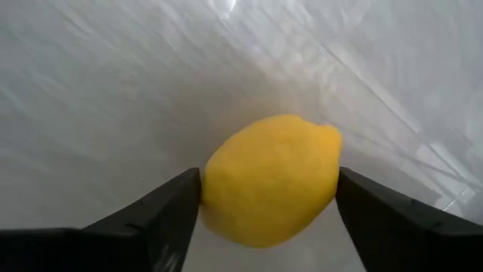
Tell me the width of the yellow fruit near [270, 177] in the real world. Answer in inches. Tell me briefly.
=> About 2.1 inches, judging by the image.
